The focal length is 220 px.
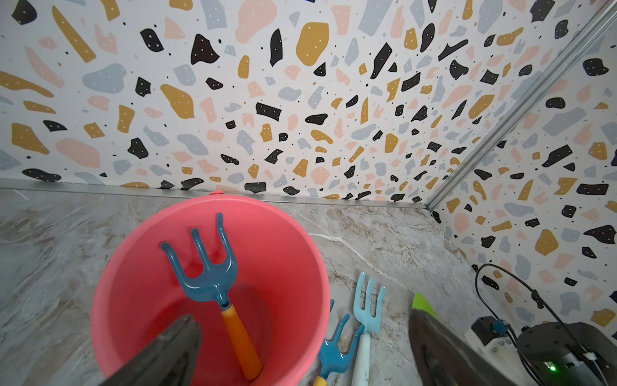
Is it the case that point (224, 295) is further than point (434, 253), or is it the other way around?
point (434, 253)

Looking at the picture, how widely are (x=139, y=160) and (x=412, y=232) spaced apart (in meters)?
0.71

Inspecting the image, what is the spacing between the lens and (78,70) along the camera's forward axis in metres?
0.32

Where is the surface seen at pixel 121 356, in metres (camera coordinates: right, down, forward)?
(-0.132, 0.104, 0.155)

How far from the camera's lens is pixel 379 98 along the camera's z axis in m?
0.48

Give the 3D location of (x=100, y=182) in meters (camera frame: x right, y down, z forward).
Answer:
(-0.416, -0.037, 0.440)

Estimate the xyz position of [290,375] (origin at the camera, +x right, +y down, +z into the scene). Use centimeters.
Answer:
(-1.2, 13.3, 17.6)

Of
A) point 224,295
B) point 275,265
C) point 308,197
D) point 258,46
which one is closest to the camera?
point 224,295

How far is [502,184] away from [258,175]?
0.70 metres

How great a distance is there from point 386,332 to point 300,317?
0.794 ft

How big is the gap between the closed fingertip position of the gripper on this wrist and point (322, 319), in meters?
0.14

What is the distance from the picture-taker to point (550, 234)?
21.48 inches

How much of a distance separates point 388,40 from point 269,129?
0.28 metres

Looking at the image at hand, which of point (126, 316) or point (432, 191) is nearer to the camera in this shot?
point (126, 316)

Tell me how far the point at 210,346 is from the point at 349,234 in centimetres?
36.9

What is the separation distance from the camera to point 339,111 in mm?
473

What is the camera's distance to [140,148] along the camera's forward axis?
16.38 inches

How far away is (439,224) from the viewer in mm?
796

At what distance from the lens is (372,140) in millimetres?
552

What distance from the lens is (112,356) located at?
5.94 inches

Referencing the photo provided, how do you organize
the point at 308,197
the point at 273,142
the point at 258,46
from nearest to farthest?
1. the point at 258,46
2. the point at 273,142
3. the point at 308,197

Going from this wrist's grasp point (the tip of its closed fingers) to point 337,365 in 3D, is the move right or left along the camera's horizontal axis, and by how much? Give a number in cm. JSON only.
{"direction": "right", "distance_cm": 5.2}

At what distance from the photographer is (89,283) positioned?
12.53 inches

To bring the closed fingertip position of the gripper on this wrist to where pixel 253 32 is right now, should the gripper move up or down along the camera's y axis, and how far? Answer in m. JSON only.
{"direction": "up", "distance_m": 0.300}

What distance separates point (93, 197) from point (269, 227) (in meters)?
0.37

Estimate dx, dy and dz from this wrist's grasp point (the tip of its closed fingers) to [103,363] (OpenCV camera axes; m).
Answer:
(-0.139, 0.053, 0.052)

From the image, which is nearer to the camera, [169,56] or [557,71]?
[169,56]
